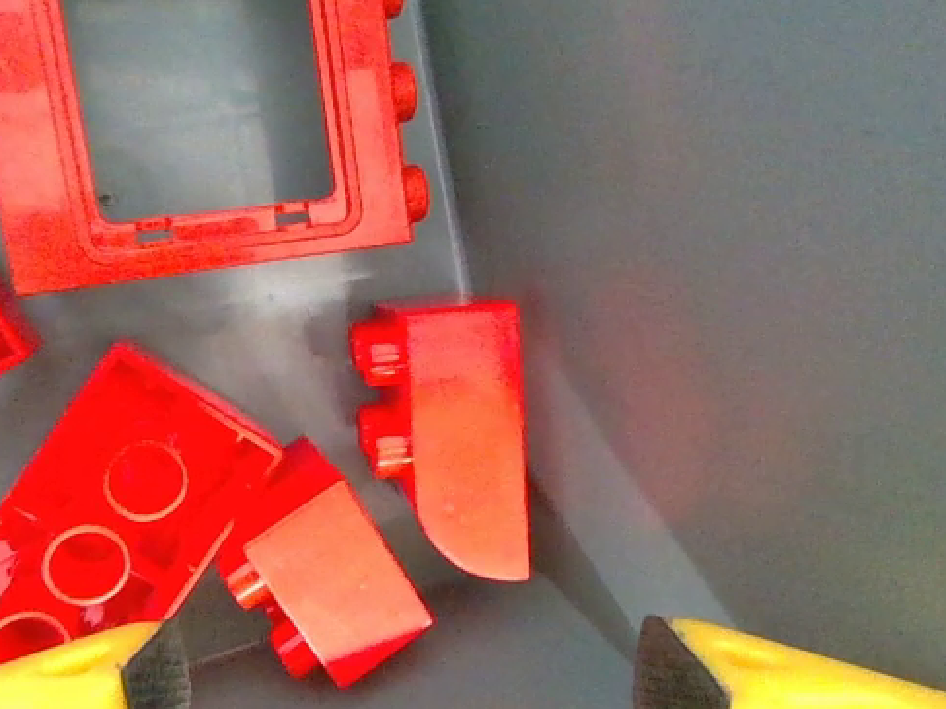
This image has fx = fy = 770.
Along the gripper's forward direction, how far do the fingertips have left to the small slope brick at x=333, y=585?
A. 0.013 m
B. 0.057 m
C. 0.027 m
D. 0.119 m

C

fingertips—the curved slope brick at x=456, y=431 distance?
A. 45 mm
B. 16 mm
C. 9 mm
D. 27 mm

A

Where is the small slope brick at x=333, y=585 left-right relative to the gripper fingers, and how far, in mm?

Left: 12 mm

